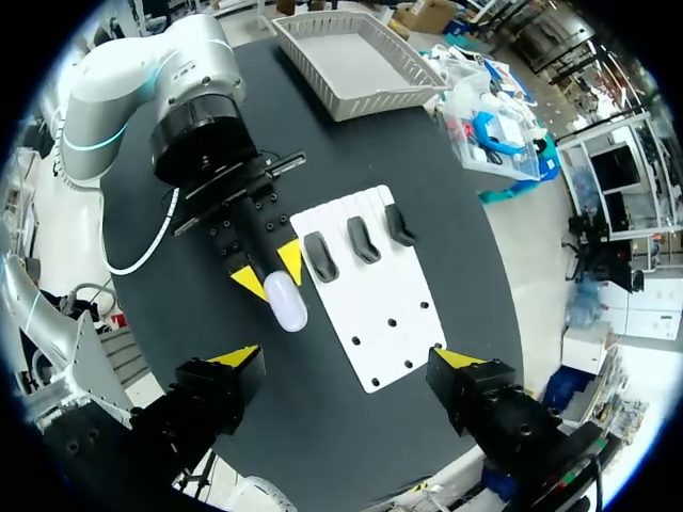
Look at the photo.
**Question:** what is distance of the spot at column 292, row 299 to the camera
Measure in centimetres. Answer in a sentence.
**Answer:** It's 16.7 centimeters away.

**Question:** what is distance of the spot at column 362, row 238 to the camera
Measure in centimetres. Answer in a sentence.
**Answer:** It's 29.6 centimeters away.

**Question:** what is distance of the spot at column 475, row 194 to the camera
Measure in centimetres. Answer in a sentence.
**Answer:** It's 38.4 centimeters away.

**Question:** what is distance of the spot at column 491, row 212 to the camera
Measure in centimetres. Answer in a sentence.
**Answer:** It's 133.3 centimeters away.

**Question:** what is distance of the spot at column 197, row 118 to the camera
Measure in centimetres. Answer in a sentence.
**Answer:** It's 8.5 centimeters away.

